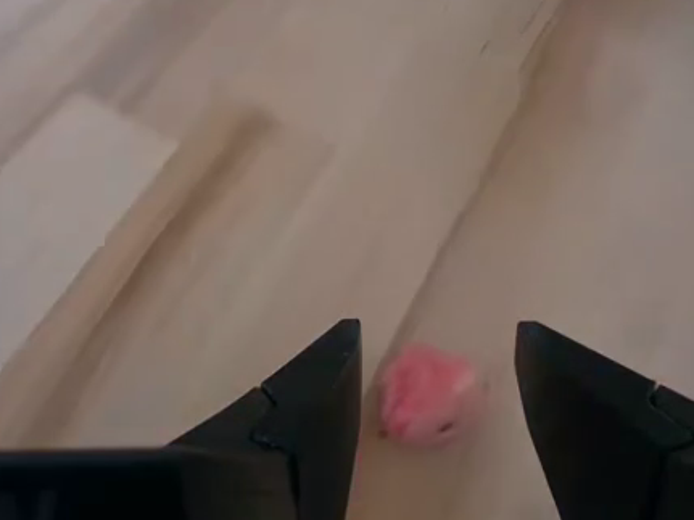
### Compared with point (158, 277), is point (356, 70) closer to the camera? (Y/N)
N

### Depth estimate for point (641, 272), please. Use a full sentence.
The depth of point (641, 272) is 176 mm.

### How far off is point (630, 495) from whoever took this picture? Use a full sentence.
From the viewpoint of this photo, point (630, 495) is 63 mm away.

